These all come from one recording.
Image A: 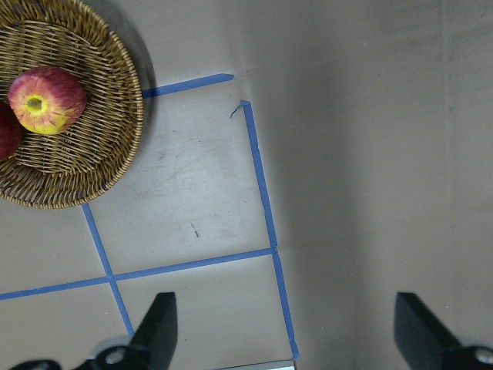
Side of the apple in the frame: left.
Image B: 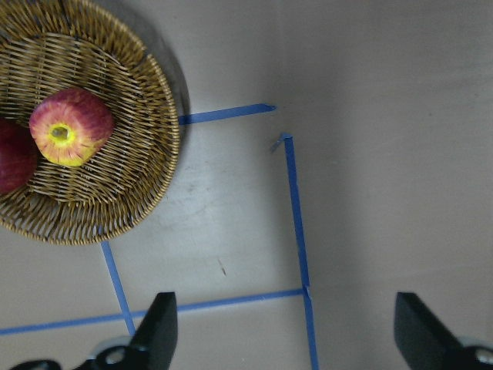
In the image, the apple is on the left.
